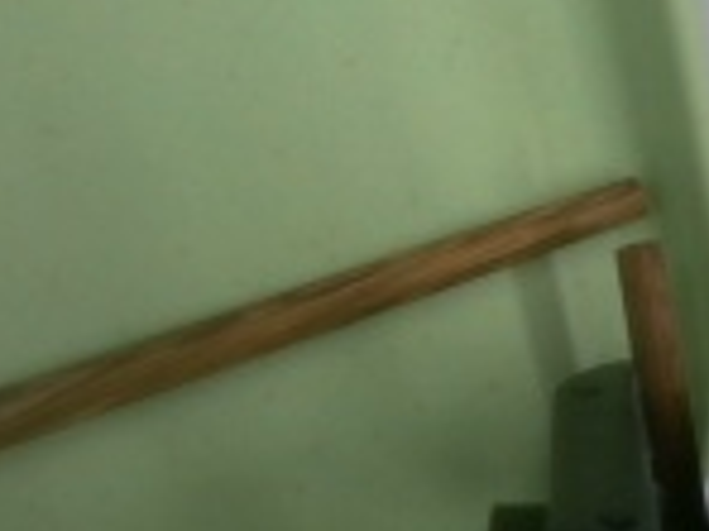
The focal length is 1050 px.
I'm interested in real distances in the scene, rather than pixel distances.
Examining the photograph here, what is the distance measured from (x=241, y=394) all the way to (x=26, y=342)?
2.2 cm

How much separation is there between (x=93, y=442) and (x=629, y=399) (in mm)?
57

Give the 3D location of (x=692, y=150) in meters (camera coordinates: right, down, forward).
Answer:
(0.040, -0.014, 0.119)

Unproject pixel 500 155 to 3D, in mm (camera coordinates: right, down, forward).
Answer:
(17, -12, 118)

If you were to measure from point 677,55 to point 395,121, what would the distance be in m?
0.034

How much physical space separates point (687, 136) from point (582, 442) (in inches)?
1.97

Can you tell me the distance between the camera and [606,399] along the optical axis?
0.304 ft

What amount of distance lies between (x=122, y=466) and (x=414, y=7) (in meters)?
0.058

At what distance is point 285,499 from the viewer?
0.391 feet

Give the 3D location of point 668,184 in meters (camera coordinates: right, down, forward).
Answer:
(0.037, -0.010, 0.120)

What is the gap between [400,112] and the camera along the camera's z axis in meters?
0.116

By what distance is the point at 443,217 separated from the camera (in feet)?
0.386

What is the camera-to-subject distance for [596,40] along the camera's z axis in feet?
0.386

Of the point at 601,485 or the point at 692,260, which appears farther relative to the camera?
the point at 692,260

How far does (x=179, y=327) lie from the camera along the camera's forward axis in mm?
115

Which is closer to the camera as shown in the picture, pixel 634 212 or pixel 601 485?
pixel 601 485

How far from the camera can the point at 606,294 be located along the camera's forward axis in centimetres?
12.1

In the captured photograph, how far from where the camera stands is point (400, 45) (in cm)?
11.5

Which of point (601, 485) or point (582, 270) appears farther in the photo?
point (582, 270)

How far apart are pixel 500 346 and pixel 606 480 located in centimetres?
4.3

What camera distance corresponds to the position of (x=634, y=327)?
0.094 metres
